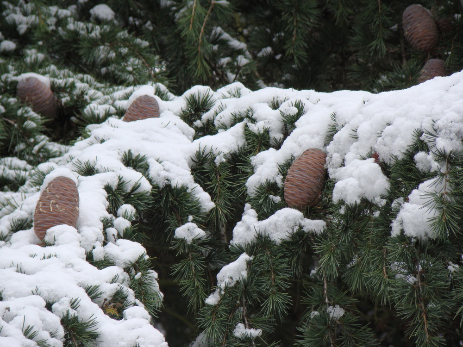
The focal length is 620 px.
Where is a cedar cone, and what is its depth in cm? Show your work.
Position in the image: (56, 206)
Opposite edges: (38, 237), (71, 180)
Size in the image = √((71 − 38)² + (237 − 180)²) = 66 px
Physical size ≈ 8.4 cm
Depth = focal length × physical size ÷ size in the image = 620 × 8.4 ÷ 66 = 78.9 cm
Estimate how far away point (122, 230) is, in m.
0.799
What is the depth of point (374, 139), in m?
0.741
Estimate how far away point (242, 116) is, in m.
0.907
